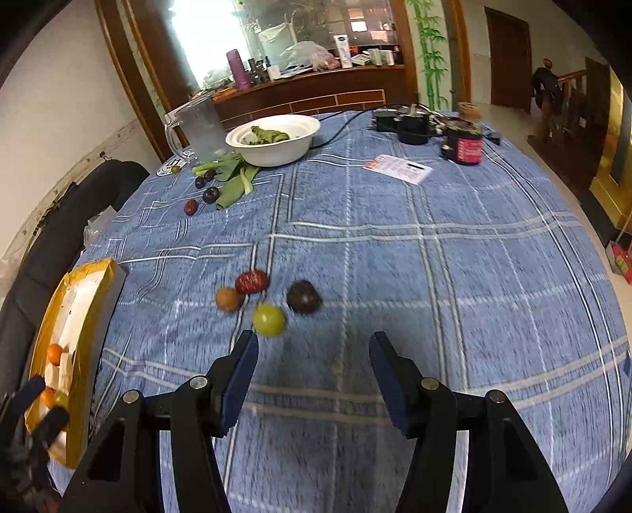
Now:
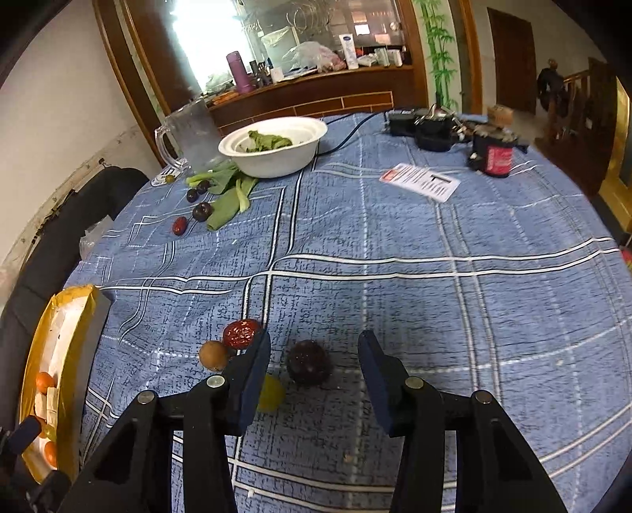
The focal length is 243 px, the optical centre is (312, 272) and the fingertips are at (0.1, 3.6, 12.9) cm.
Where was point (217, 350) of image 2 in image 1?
[230, 294]
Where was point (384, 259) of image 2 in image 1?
[363, 226]
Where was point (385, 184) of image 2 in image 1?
[368, 170]
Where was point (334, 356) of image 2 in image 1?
[323, 293]
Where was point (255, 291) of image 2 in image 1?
[261, 249]
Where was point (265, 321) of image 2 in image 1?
[269, 272]
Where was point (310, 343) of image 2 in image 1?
[305, 283]
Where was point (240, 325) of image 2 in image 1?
[249, 274]
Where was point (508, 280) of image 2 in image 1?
[467, 242]
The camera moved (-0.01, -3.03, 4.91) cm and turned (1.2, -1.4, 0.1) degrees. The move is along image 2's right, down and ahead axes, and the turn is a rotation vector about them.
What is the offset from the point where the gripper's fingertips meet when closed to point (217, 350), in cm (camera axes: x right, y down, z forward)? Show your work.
Same point in image 1: (230, 294)
Lens distortion: too large to triangulate
Depth ≈ 14.6 cm
Right of the camera ≈ -6.3 cm
Down from the camera ≈ 5.2 cm
From the fingertips = (right, down, depth) - fingertips = (-6.3, 5.2, 14.6) - (0.1, 3.6, 12.9) = (-6.4, 1.6, 1.7) cm
Would the fingertips close on that exact spot? no
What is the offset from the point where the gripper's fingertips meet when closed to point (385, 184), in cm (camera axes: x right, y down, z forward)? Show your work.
Same point in image 1: (368, 170)
Lens distortion: too large to triangulate
Depth ≈ 24.5 cm
Right of the camera ≈ 8.0 cm
Down from the camera ≈ -9.7 cm
From the fingertips = (right, down, depth) - fingertips = (8.0, -9.7, 24.5) - (0.1, 3.6, 12.9) = (7.9, -13.3, 11.6) cm
Would the fingertips close on that exact spot? no
